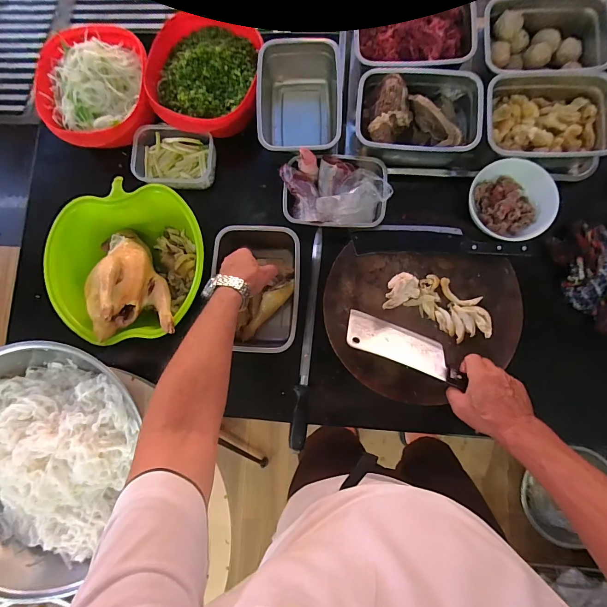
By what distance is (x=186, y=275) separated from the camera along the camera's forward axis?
2.116ft

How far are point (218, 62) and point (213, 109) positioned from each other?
82 millimetres

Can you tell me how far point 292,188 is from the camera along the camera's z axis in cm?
61.0

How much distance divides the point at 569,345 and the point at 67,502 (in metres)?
0.900

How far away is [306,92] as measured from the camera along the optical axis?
26.54 inches

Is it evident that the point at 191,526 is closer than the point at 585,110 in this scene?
Yes

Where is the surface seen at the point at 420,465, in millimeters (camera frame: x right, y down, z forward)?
(281, 390, 820)

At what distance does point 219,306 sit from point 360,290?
0.263m

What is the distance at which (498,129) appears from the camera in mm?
587

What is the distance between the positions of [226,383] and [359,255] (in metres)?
0.325

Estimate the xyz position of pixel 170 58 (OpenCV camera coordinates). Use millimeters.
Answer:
(-248, -458, 637)

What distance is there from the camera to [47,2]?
1.424 m

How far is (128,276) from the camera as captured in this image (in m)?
0.566

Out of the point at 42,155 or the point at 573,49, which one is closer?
the point at 573,49

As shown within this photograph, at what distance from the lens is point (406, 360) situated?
1.833 ft

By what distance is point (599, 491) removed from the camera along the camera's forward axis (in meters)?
0.355

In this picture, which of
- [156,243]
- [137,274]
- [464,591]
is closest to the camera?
[464,591]

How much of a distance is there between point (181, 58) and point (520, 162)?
0.631 m

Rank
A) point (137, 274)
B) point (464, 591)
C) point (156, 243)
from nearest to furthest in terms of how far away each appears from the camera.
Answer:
1. point (464, 591)
2. point (137, 274)
3. point (156, 243)

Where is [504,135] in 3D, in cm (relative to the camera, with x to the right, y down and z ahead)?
(34.3, -28.7, 58.2)

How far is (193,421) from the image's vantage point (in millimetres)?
362

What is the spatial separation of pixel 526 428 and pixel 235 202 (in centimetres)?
63.5
